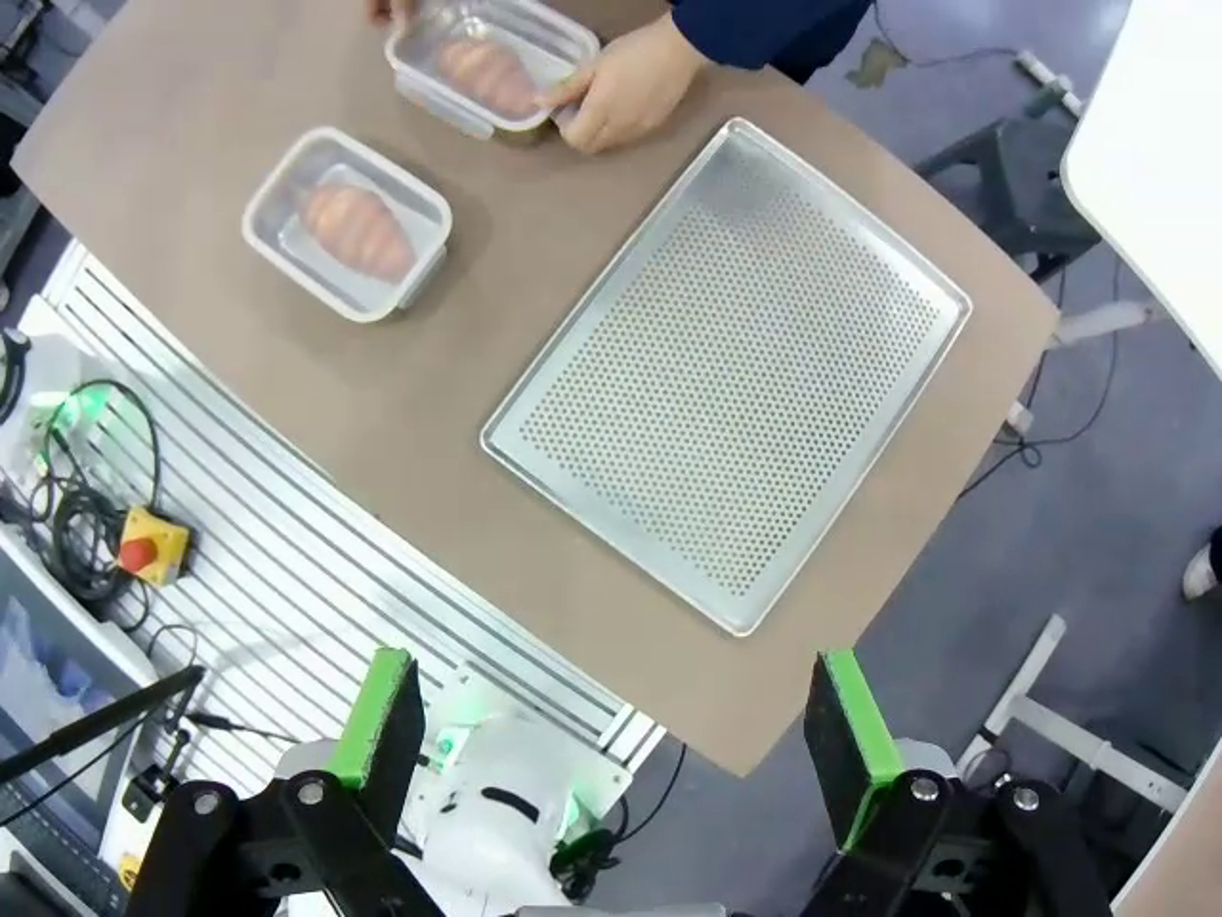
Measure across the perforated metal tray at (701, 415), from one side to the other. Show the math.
Physical size ~ 30.7 cm
Edge pixels: (602, 274), (865, 470)
Size in pixels = sqrt((865 - 602)**2 + (470 - 274)**2) = 328 px
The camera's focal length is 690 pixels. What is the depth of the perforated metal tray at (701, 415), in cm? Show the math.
Depth = focal length * physical size / size in pixels = 690 * 30.7 / 328 = 64.6 cm
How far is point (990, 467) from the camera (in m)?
1.491
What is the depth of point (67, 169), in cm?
61.3
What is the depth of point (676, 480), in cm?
62.5
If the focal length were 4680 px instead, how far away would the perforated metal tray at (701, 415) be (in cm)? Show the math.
Depth = focal length * physical size / size in pixels = 4680 * 30.7 / 328 = 438.0 cm
